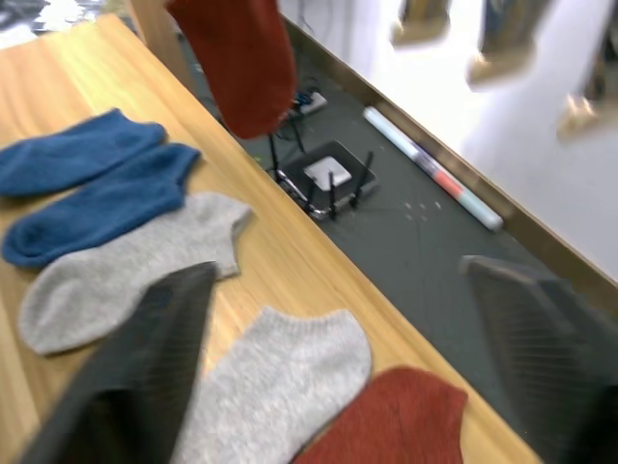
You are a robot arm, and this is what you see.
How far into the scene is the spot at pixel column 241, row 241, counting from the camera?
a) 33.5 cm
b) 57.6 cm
a
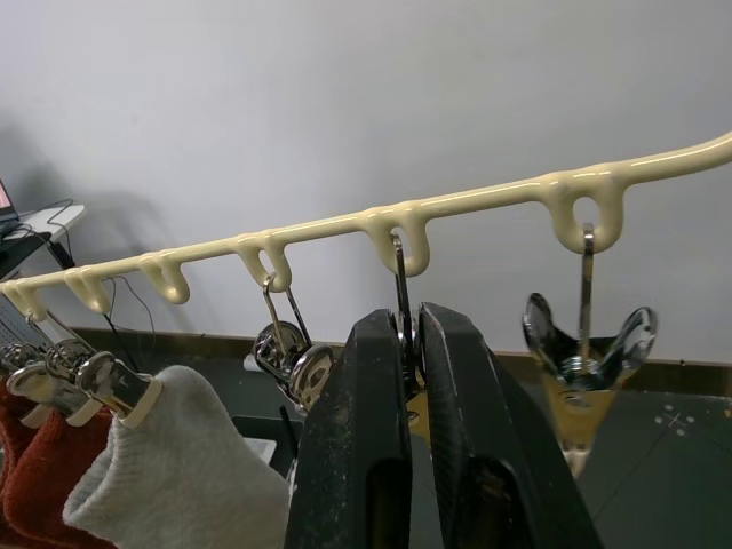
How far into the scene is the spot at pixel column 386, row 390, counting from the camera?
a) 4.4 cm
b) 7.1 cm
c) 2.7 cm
b
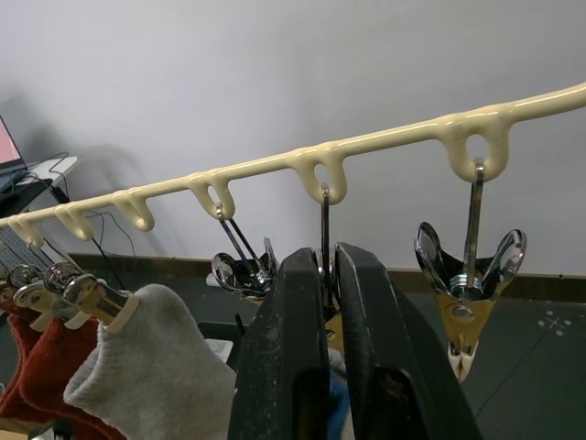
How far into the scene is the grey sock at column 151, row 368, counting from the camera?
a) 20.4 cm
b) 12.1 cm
a
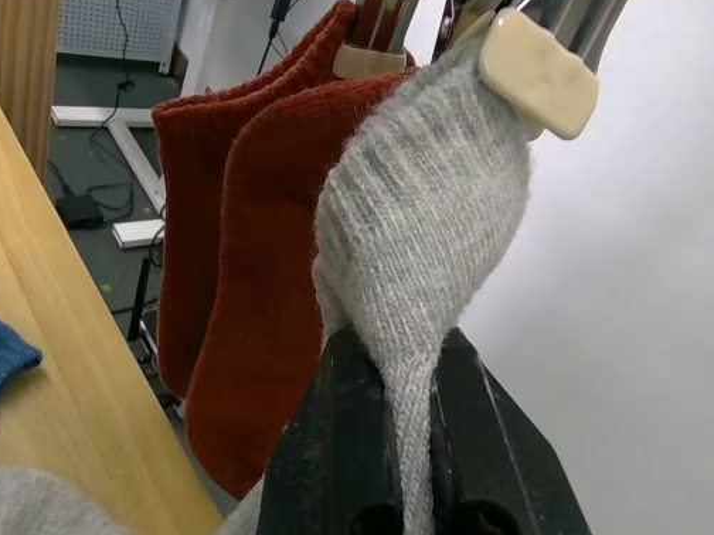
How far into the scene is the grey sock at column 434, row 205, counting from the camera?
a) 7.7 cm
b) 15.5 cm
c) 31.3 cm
a
